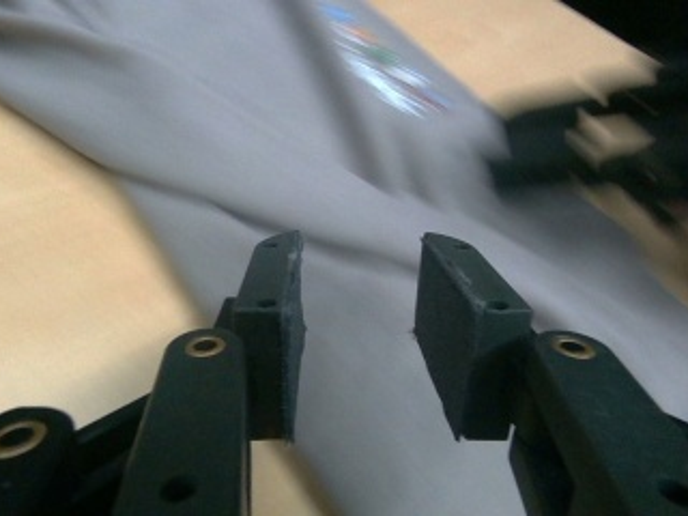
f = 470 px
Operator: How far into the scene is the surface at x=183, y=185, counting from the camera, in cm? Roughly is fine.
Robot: 20 cm
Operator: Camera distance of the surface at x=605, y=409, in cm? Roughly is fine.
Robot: 6 cm
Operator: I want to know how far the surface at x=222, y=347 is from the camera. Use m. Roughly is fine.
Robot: 0.07 m
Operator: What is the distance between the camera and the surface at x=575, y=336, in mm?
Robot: 77 mm
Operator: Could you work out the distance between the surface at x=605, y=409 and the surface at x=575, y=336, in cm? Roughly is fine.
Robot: 2 cm
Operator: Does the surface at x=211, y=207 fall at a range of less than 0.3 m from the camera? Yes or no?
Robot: Yes
